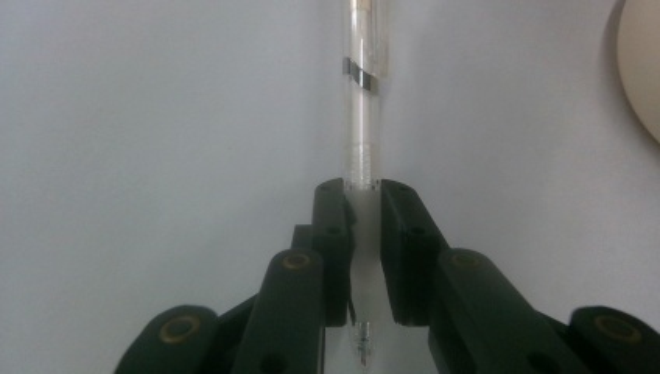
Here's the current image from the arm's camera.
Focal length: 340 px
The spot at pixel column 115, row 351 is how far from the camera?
Around 11.3 cm.
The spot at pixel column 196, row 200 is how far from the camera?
Around 11.9 cm.
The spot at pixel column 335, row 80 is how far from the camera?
Around 12.3 cm.
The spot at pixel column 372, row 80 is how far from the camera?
Around 10.6 cm.
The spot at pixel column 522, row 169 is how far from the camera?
Around 12.3 cm.
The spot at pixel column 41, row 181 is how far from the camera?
Around 11.8 cm.
